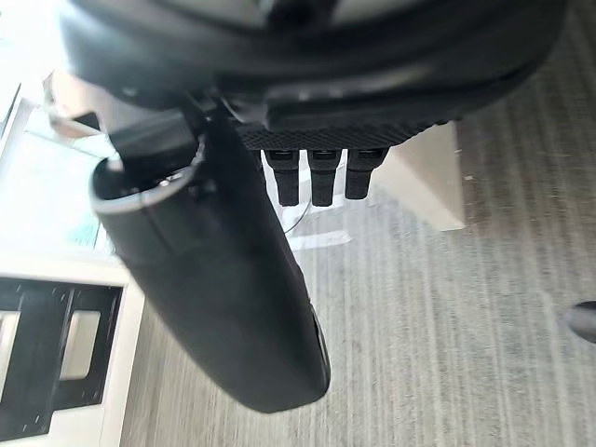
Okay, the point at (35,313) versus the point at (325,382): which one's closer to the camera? the point at (325,382)
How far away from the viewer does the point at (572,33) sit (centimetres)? 56.2 centimetres
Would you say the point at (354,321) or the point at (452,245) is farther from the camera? the point at (354,321)
